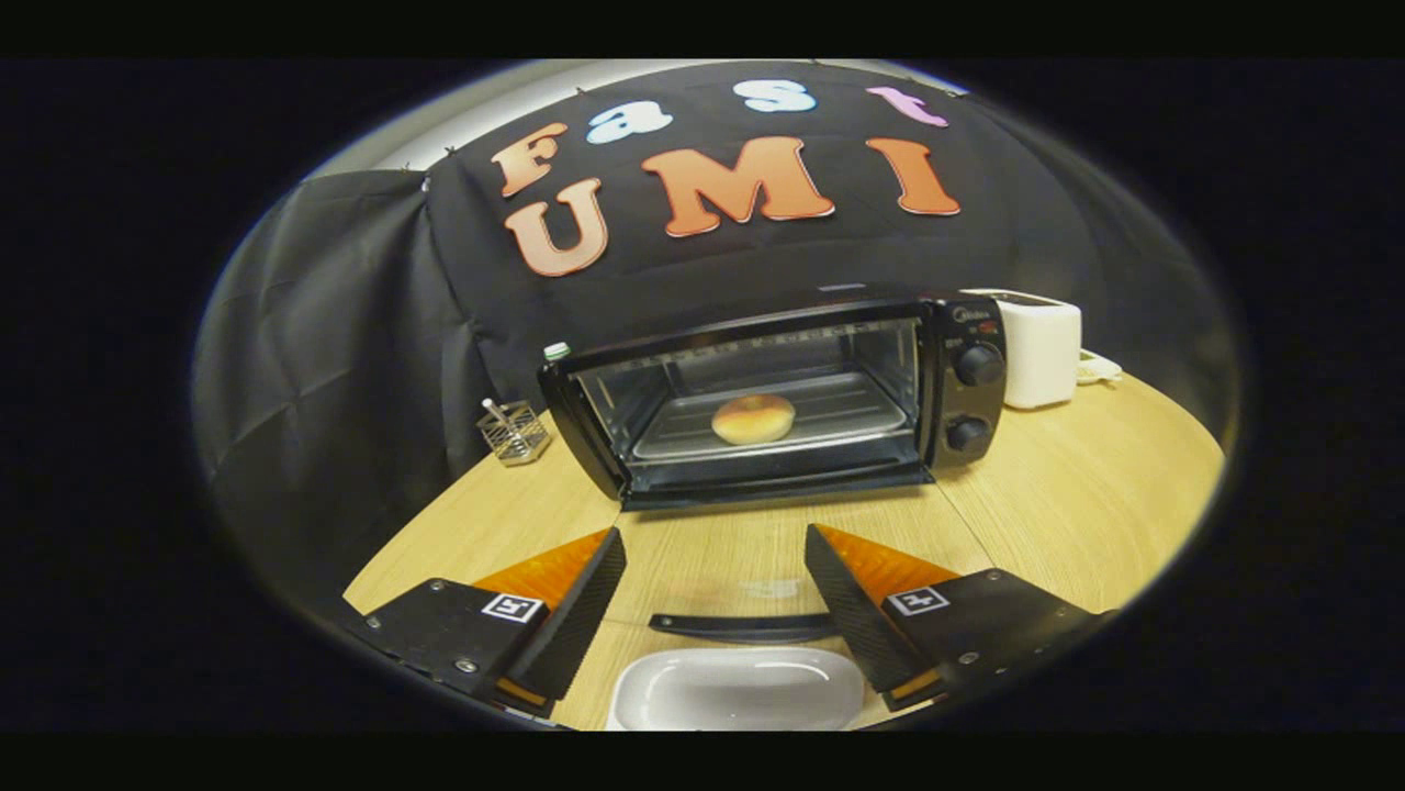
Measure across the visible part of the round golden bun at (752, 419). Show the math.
Actual size ~ 7.3 cm
Edge pixels: (711, 419), (794, 419)
Apparent size = 794 - 711 = 83 px
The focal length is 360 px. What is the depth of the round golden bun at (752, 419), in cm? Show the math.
Distance from the camera = focal length * actual size / apparent size = 360 * 7.3 / 83 = 31.7 cm
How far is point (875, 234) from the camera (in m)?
0.57
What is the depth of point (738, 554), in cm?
27.4
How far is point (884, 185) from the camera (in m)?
0.51
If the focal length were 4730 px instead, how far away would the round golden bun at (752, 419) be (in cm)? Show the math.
Distance from the camera = focal length * actual size / apparent size = 4730 * 7.3 / 83 = 416.0 cm
